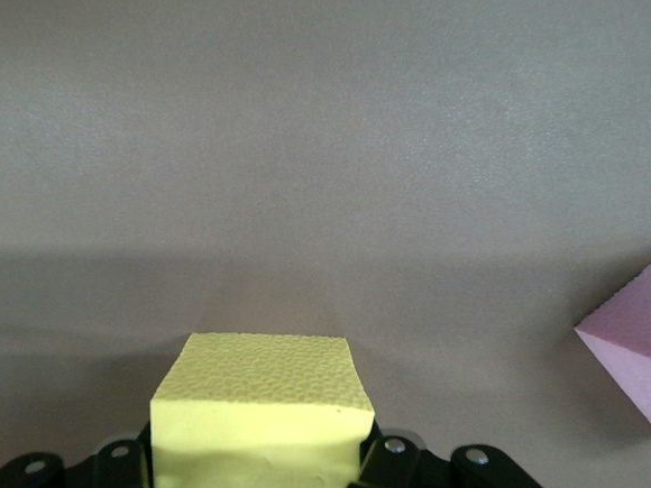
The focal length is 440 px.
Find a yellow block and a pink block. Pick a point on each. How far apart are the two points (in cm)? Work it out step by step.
Yellow block: pixel (263, 417), depth ≈ 11.0 cm
Pink block: pixel (617, 331), depth ≈ 15.6 cm
Gap in the image plane ≈ 12.6 cm
Depth gap = 15.6 − 11.0 = 4.6 cm
Distance = √(gap in the image plane² + depth gap²) = √(12.6² + 4.6²) = 13.4 cm
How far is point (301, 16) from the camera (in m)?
0.160
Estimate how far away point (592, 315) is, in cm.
17.3
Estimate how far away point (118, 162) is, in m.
0.163
